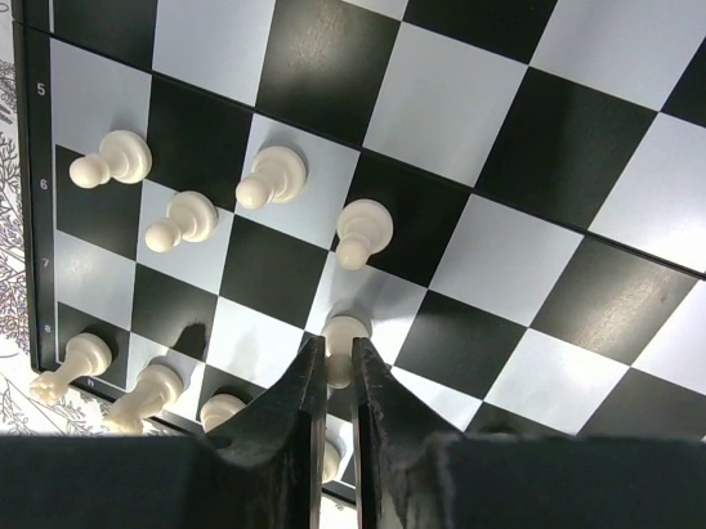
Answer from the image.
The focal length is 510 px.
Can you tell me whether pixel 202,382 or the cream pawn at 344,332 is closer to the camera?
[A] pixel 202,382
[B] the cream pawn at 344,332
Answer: [B]
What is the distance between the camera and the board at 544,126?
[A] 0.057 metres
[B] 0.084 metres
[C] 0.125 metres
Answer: [C]
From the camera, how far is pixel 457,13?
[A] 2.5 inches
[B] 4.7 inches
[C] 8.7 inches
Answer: [B]
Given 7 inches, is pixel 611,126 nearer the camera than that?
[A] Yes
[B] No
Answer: [A]
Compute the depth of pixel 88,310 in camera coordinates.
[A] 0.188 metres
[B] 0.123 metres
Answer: [A]
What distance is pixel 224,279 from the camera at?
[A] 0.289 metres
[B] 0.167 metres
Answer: [B]
